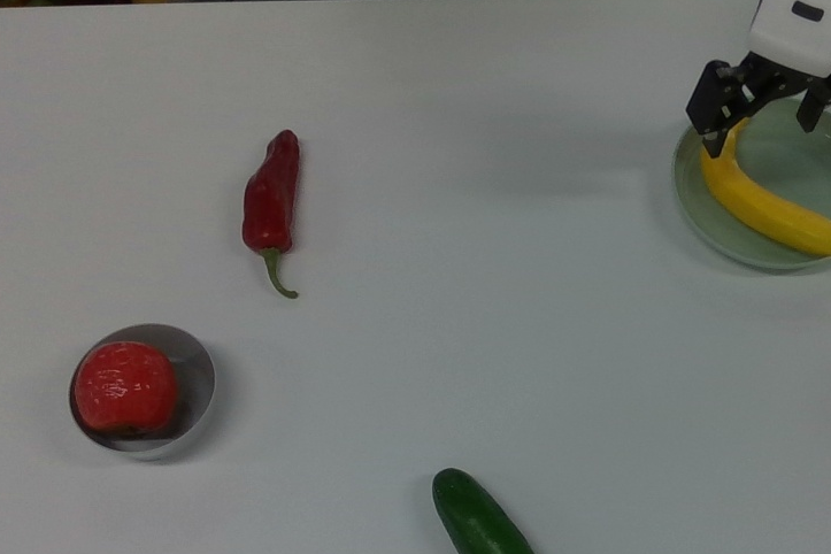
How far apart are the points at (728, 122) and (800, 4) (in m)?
0.15
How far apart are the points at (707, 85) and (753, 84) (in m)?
0.04
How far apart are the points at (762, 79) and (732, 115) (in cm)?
4.0
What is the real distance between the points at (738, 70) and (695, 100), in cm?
4.5
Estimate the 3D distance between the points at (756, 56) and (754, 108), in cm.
5.0
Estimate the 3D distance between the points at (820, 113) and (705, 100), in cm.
12.9
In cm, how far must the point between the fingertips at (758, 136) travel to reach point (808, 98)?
5.3
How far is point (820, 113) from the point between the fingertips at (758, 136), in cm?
5.6
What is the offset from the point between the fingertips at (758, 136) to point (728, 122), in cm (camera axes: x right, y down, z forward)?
-3.8, 0.2, -5.8
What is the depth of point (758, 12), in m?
0.71
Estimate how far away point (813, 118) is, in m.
0.90
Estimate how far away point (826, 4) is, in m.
0.71
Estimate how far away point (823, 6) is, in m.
0.71
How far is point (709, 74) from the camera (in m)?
0.82
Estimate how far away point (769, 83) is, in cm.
82.9
